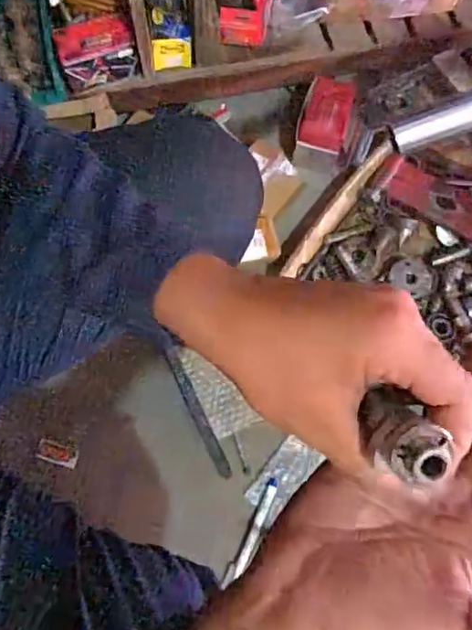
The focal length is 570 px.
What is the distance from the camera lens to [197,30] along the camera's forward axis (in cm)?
70.3

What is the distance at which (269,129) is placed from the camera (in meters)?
0.840

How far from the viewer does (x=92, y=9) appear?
733 mm

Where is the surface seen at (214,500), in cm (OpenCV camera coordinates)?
(-2.9, 21.6, 73.3)

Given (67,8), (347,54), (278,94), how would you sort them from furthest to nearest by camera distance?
(278,94) > (347,54) > (67,8)

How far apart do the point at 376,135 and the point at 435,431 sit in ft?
2.226

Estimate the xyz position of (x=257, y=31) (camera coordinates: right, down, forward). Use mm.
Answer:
(29, -374, 705)

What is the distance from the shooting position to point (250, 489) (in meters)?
0.732

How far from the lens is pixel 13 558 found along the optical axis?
41.4cm

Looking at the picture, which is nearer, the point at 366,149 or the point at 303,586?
the point at 303,586

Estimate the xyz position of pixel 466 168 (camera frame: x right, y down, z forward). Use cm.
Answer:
(34.0, -22.0, 83.8)

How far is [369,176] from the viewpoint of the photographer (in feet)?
2.700

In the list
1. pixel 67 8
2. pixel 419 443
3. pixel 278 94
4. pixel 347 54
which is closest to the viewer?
pixel 419 443

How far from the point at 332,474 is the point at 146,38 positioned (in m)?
0.618

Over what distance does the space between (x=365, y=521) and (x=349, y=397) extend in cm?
6.1

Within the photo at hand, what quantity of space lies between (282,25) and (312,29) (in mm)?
51

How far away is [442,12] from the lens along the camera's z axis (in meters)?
0.823

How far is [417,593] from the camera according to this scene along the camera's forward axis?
0.843 feet

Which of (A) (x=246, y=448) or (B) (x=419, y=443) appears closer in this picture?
(B) (x=419, y=443)

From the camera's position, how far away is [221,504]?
731 millimetres

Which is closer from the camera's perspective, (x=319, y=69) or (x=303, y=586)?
(x=303, y=586)

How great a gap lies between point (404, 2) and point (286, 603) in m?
0.797

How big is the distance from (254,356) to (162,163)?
428 mm
